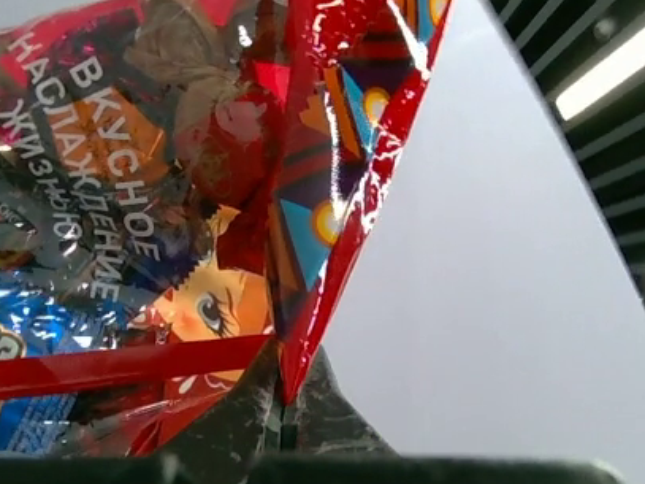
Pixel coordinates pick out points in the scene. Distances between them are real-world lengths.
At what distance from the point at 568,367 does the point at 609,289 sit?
11.4cm

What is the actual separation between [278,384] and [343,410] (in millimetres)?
18

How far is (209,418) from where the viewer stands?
0.308 ft

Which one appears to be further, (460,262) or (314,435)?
(460,262)

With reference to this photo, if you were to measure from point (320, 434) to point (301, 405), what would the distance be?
1.3cm

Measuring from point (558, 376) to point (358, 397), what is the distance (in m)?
0.26

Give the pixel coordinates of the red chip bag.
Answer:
[125, 200]

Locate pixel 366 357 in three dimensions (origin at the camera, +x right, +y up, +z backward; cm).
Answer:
(5.7, -14.9, -79.1)

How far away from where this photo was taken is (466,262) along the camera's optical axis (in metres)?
0.81

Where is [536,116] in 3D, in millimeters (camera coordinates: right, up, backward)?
(284, 165, -839)

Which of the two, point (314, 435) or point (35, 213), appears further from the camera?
point (35, 213)

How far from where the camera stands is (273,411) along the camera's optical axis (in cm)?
9.7

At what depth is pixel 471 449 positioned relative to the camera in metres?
0.77

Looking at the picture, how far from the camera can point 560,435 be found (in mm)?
769

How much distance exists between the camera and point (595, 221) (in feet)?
2.68

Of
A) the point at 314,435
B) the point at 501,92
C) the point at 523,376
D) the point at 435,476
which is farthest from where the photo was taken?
the point at 501,92

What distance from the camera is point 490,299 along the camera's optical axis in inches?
31.52

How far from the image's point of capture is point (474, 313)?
31.42 inches
